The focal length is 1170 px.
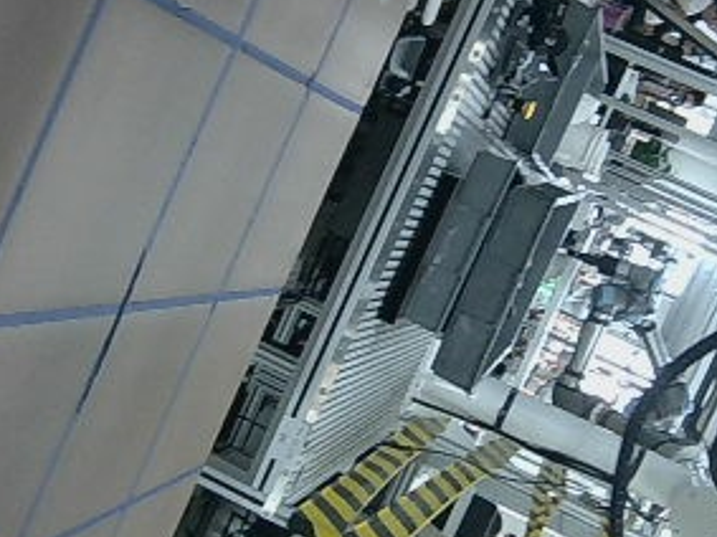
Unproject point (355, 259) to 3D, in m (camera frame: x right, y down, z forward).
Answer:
(-0.004, -0.014, 1.925)

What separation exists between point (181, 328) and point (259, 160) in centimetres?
18.1

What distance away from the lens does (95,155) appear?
829 millimetres

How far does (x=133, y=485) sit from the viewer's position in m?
1.24

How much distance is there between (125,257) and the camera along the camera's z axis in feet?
3.14

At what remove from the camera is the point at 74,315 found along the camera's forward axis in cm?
91.5

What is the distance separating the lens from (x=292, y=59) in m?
1.12

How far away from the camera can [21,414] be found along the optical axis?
35.59 inches

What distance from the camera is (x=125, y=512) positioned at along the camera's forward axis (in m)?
1.25

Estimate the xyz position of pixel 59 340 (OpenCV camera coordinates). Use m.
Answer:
(-0.228, 0.056, 0.910)

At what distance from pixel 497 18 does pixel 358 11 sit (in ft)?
2.45

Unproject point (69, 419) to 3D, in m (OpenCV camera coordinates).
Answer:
(-0.242, 0.127, 0.996)

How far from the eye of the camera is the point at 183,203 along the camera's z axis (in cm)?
102.5

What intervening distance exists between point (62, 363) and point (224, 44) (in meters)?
0.28

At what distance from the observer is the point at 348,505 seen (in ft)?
7.17
